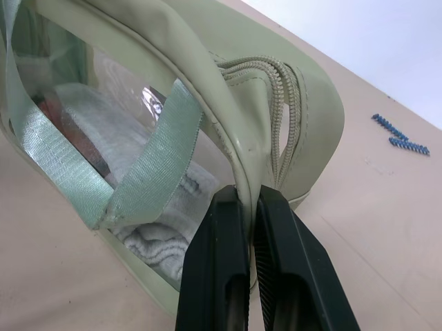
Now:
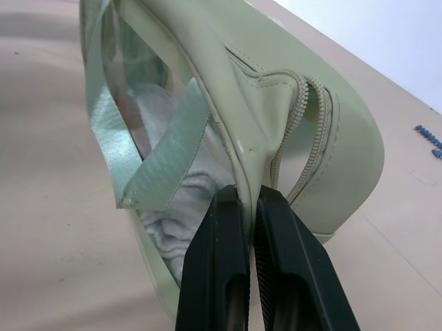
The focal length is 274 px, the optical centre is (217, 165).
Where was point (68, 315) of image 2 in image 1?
out of view
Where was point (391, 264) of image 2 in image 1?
[346, 262]
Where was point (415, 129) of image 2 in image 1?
[372, 118]
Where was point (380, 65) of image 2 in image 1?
[338, 56]
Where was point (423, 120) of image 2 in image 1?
[380, 108]
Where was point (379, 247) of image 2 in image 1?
[334, 245]
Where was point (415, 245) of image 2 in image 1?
[371, 239]
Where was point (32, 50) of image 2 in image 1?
out of view
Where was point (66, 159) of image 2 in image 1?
out of view
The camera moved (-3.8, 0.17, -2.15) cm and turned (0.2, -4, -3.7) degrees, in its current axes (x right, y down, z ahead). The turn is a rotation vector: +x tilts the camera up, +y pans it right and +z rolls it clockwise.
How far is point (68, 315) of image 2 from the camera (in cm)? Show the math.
Same point in image 1: out of view, so can't triangulate
Depth ≈ 16.8 cm
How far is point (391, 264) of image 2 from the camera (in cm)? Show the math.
Same point in image 1: (346, 262)
Lens distortion: small
Corrected for the turn = (346, 262) rotated by (-0.2, 4, 3.7) degrees = (363, 276)
Disparity in x = 363 - 391 = -28 px
Pixels from centre = 363 - 217 = 146 px
Depth = (focal length * move right - pixels from centre * move ahead) / disparity = (274 * (-3.8) - 146 * (-2.15)) / (-28) = (-1041.2 - (-313.9)) / (-28) = -727.3 / (-28) = 26.0 cm
